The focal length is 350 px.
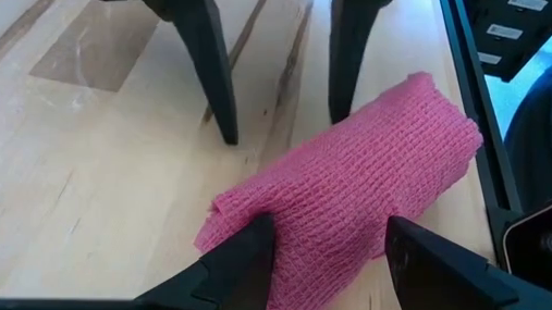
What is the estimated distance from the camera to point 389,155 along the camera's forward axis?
0.12 m

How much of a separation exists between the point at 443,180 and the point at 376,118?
0.119 ft

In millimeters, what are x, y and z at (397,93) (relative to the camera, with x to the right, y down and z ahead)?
(48, -24, 138)

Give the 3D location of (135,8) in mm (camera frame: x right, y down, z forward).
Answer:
(-85, -89, 220)

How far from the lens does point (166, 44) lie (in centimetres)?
20.5

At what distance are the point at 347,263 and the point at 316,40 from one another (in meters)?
0.16

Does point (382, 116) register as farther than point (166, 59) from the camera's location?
No

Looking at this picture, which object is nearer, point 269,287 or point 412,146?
point 269,287

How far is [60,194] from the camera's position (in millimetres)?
144

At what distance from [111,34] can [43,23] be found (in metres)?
0.04

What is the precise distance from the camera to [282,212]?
0.355ft

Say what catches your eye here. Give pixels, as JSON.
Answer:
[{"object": "black frame rail", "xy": [480, 115]}]

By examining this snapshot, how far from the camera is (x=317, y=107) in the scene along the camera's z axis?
0.19m

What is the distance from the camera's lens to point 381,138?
12.3 cm

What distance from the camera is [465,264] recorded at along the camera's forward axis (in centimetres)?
6.8

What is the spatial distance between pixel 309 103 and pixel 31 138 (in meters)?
0.13

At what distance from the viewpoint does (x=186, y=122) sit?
0.17m

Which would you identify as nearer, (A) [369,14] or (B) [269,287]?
(B) [269,287]
